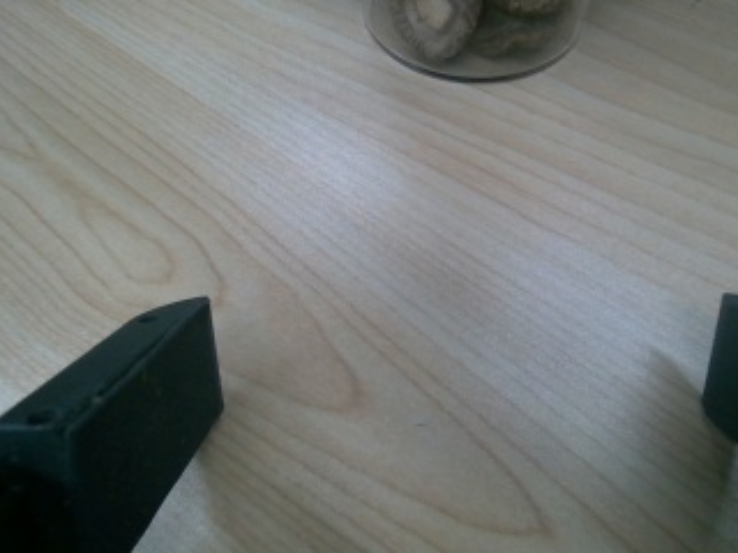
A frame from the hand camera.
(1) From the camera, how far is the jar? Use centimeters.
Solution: Somewhere near 10.5 cm.
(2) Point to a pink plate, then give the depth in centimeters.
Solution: I can't spot any pink plate.
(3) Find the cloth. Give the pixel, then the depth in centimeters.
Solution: I don't see the cloth anywhere in the frame.
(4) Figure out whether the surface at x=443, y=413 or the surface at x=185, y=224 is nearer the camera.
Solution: The surface at x=443, y=413, it seems.
